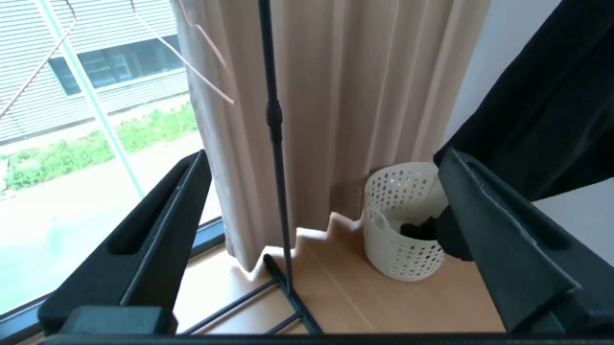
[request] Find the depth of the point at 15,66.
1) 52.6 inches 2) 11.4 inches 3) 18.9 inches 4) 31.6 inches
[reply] 4
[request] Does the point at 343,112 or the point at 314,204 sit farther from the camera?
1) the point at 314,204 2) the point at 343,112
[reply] 1
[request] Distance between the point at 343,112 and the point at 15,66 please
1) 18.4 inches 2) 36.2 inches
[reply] 2
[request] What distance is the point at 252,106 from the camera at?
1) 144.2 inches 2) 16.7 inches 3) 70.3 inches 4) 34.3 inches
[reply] 4
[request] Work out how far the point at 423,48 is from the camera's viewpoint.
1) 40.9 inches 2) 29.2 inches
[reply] 1
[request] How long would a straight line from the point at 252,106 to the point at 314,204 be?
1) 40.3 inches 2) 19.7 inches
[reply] 2
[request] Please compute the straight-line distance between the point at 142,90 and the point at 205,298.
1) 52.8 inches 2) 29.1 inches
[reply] 2
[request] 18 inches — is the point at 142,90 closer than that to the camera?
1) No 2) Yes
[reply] 1
